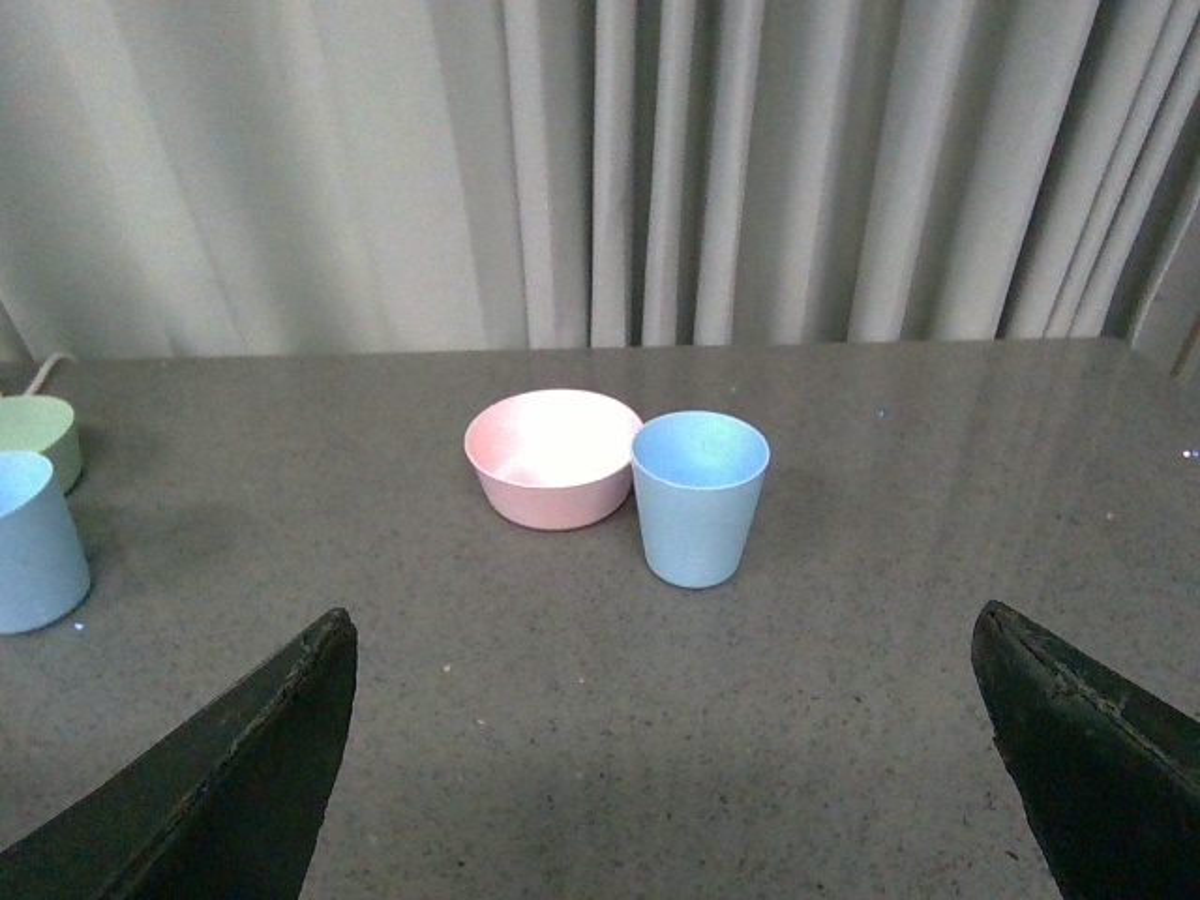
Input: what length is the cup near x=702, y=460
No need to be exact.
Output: approximately 10 cm
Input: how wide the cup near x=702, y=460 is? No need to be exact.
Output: approximately 7 cm
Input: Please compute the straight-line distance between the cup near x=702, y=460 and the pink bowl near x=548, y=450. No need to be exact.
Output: approximately 14 cm
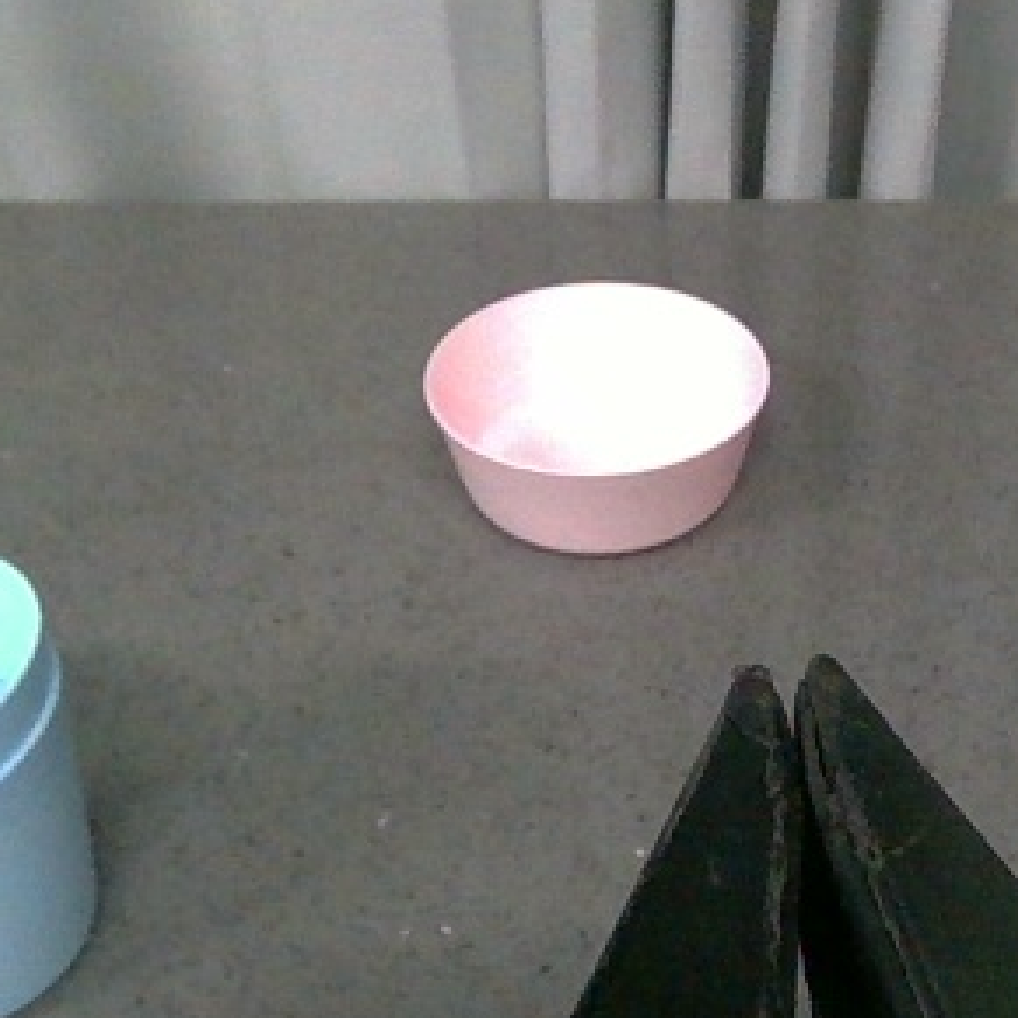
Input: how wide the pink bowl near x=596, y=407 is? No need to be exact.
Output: approximately 11 cm
